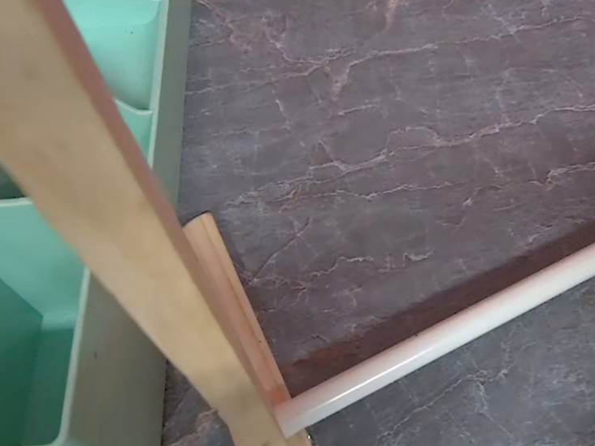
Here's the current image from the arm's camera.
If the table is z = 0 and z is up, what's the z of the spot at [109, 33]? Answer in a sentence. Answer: It's 27 mm up.
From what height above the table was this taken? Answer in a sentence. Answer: It's 252 mm up.
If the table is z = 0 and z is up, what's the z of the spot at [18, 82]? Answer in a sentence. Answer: It's 214 mm up.
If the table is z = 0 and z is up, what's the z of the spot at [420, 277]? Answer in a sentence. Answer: It's 0 mm up.
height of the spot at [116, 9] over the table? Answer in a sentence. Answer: It's 39 mm up.
